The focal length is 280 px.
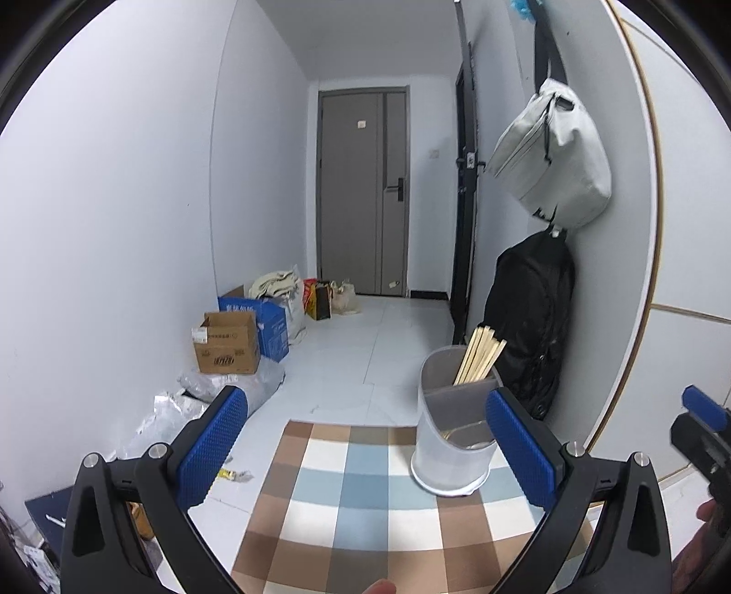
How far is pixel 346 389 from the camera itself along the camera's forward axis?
1244 millimetres

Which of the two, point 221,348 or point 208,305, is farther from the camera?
point 208,305

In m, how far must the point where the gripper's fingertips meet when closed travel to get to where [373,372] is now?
1.29

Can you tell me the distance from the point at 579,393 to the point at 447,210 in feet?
7.09

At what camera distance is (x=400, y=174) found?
7.375 ft

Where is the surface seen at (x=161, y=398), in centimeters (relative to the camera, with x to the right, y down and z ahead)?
(-75.4, 31.9, 80.6)

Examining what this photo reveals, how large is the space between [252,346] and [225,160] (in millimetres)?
954

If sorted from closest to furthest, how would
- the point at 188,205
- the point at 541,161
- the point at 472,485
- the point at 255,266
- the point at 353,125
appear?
the point at 472,485 < the point at 541,161 < the point at 188,205 < the point at 255,266 < the point at 353,125

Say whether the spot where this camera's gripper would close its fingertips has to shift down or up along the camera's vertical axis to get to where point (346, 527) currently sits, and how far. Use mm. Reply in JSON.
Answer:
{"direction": "down", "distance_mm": 223}

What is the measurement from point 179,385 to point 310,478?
0.95 meters

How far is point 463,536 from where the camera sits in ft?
0.79

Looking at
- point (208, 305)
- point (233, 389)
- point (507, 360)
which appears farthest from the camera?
point (208, 305)

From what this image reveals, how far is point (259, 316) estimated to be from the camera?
49.62 inches

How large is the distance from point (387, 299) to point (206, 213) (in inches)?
67.98

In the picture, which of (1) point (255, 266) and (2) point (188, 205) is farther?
(1) point (255, 266)

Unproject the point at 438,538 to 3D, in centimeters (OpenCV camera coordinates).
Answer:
(8.6, 26.7, 24.3)

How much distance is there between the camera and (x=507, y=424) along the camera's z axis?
86 millimetres

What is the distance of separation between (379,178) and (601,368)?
2.33 meters

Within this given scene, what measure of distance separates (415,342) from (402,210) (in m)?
1.25

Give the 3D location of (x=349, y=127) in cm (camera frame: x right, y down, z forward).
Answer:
(-13.8, -167.3, 216.5)

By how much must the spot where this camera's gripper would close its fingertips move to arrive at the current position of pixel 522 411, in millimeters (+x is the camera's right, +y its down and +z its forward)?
(57, 1, -45)

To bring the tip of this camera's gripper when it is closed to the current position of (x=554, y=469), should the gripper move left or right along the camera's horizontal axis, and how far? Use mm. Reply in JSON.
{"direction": "right", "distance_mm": 52}

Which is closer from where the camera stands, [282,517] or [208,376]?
[282,517]

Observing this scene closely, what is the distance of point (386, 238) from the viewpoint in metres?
2.47

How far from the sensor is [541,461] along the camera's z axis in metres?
0.06

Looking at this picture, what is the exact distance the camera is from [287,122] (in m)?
1.77

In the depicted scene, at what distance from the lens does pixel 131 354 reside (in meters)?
0.72
